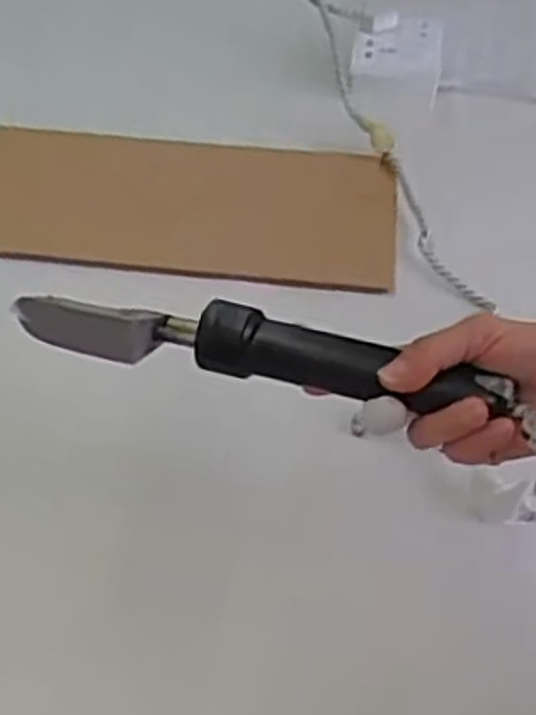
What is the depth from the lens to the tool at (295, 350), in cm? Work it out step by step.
Edge pixels: (13, 304), (514, 391)
Real size across the view ≈ 27.3 cm
Size in the image = sqrt((514 - 13)^2 + (391 - 304)^2) = 508 px
Focal length ≈ 960 px
Depth = focal length * real size / size in the image = 960 * 27.3 / 508 = 51.6 cm
